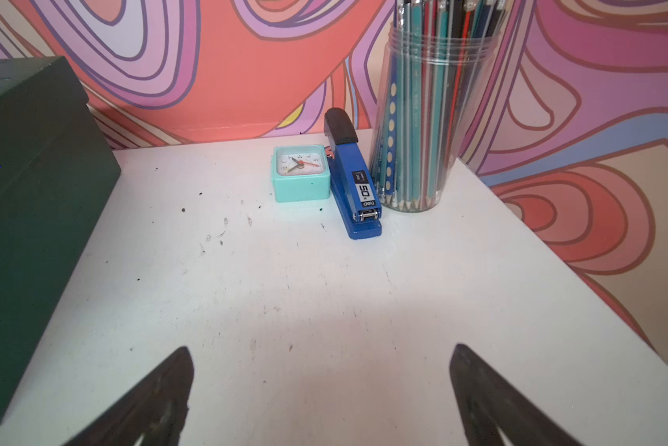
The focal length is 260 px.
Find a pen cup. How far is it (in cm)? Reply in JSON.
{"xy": [435, 72], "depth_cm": 20.1}
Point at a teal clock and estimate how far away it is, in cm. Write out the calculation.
Position in the image: (301, 175)
Edges: (271, 175), (329, 171)
Size in pixels = √((329 - 271)² + (175 - 171)²) = 58 px
Actual size ≈ 6.2 cm
Depth = focal length × actual size / size in pixels = 260 × 6.2 / 58 = 27.8 cm
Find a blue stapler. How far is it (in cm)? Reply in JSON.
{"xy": [353, 188], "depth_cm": 25.7}
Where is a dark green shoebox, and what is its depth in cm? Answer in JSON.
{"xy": [38, 167], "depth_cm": 19.2}
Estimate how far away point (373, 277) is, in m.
0.226
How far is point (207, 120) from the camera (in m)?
0.398
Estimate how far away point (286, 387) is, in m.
0.166
